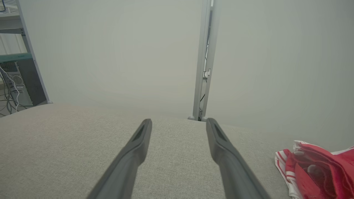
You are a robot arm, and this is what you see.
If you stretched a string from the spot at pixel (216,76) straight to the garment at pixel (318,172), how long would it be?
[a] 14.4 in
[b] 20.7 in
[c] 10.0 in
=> [b] 20.7 in
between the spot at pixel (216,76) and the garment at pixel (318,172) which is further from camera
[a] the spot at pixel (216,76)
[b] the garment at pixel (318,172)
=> [a] the spot at pixel (216,76)
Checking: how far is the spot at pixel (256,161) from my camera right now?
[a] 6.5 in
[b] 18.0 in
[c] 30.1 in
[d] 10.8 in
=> [d] 10.8 in
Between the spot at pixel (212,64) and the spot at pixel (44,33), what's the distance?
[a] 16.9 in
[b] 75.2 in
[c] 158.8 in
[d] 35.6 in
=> [d] 35.6 in
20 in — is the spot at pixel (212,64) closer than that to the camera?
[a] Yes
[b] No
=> [b] No
